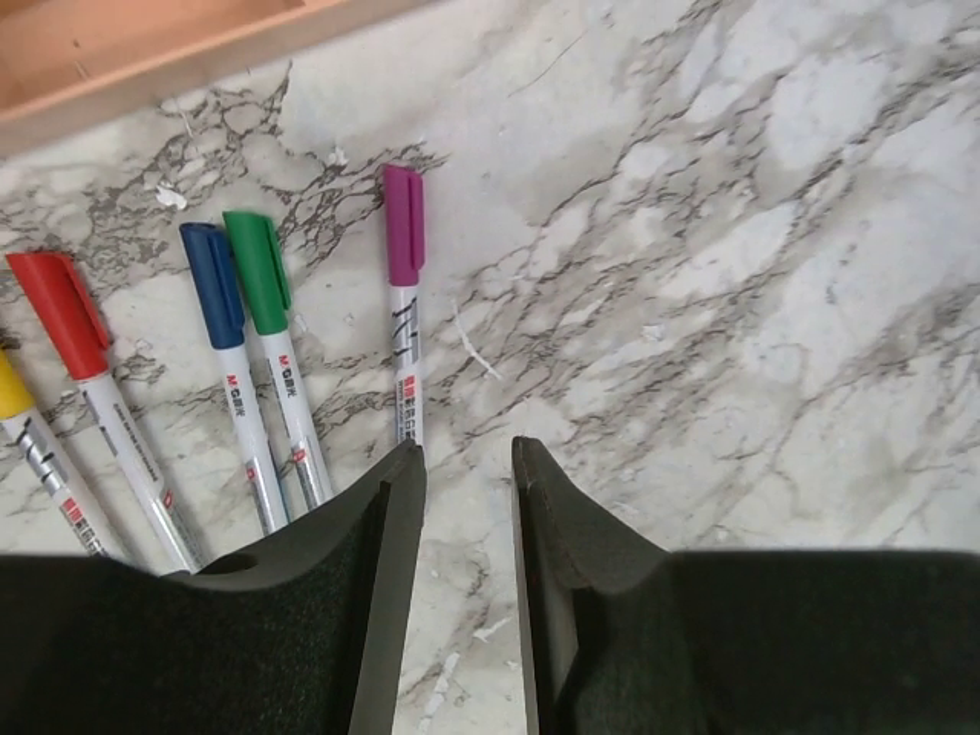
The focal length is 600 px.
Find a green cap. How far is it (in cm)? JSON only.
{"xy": [253, 238], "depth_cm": 19.4}
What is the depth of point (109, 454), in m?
0.208
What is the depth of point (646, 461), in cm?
28.3
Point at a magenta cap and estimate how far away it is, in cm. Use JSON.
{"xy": [403, 184], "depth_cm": 20.3}
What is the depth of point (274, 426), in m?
0.224
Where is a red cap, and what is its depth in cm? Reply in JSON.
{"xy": [49, 279], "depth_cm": 18.0}
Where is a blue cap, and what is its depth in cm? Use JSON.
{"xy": [205, 241], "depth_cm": 18.9}
